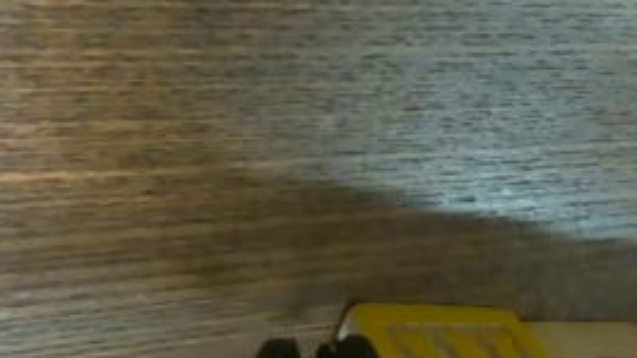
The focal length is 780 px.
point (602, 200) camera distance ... 11.7 cm
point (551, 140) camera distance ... 10.7 cm
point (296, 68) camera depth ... 8.8 cm
